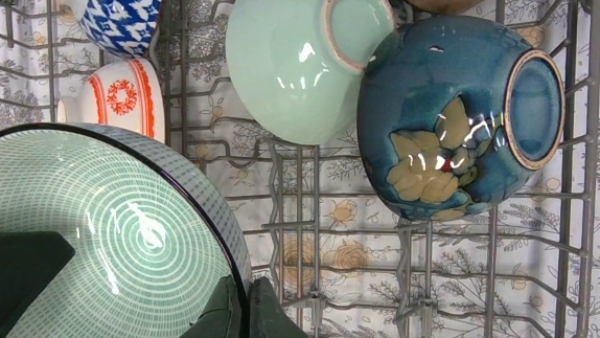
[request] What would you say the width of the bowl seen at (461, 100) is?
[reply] ~11.1 cm.
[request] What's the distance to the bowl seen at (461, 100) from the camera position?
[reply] ~22.0 cm.
